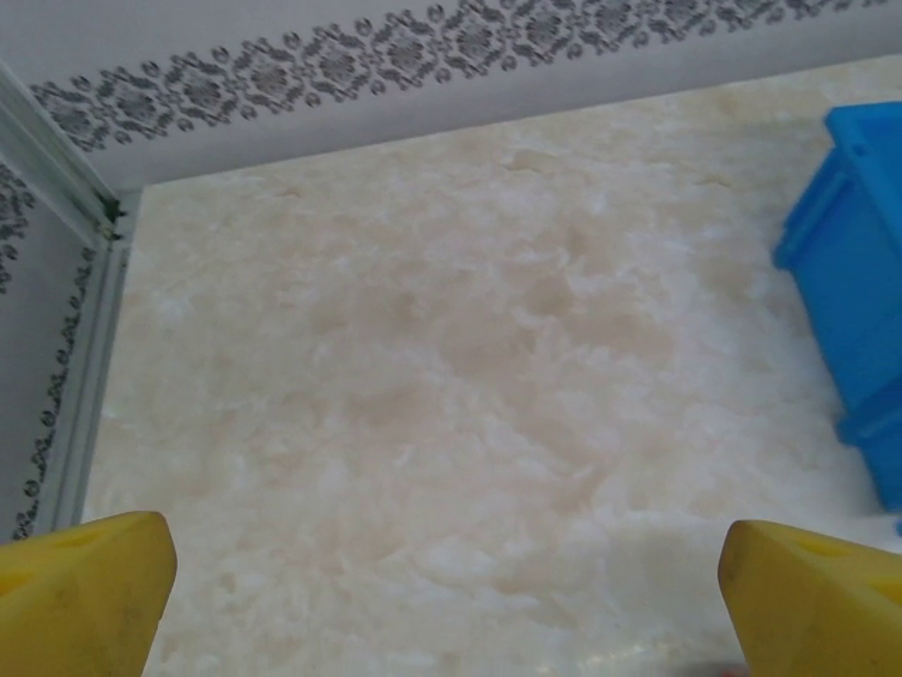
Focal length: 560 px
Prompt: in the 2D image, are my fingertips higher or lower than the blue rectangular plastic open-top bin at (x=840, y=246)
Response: The fingertips are lower in the 2D image.

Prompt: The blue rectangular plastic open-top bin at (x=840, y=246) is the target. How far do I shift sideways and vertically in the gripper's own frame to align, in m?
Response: The gripper should go 0.245 m to the right and 0.024 m down.

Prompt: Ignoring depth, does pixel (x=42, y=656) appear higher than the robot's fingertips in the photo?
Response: No.

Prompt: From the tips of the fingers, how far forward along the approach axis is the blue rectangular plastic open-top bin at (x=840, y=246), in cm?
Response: 26.6 cm in the pointing direction.

